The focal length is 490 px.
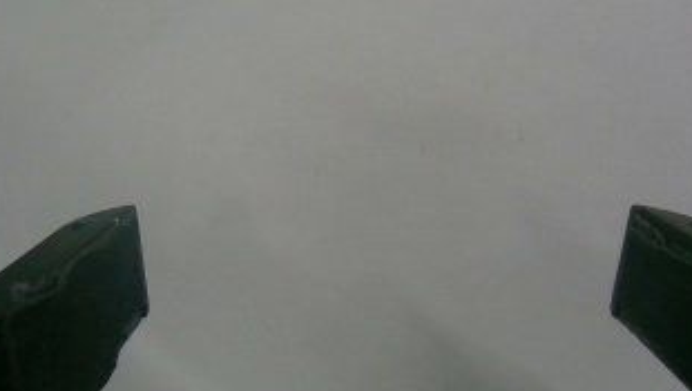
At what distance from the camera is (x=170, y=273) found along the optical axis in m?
0.158

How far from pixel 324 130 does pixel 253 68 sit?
46 mm

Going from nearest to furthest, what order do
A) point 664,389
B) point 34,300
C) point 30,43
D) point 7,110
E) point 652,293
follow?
1. point 34,300
2. point 652,293
3. point 664,389
4. point 7,110
5. point 30,43

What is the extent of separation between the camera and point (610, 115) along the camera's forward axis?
0.598ft

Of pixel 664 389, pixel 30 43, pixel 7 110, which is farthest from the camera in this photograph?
pixel 30 43

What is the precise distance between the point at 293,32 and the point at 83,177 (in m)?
0.105

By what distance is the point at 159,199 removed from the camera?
0.172 meters

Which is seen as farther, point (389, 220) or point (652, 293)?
point (389, 220)

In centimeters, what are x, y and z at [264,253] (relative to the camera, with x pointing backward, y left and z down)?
(-16.0, 2.7, 1.9)

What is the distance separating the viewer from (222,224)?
16.6 centimetres

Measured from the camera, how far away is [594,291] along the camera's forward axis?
0.495ft

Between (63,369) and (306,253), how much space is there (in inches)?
3.89

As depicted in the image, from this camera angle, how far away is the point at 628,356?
14.1cm

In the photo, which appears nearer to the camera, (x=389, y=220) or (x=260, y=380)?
(x=260, y=380)

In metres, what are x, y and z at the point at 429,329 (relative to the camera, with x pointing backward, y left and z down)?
(-0.147, -0.025, 0.040)

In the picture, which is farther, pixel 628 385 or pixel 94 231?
pixel 628 385

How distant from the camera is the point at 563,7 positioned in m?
0.212

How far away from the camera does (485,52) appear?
201 millimetres

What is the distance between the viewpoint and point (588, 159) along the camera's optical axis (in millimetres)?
174

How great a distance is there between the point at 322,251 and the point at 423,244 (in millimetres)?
33

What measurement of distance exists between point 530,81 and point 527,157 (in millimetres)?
36

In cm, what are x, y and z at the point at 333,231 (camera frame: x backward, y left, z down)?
(-16.4, 0.4, 1.2)

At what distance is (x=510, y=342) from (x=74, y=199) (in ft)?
0.509
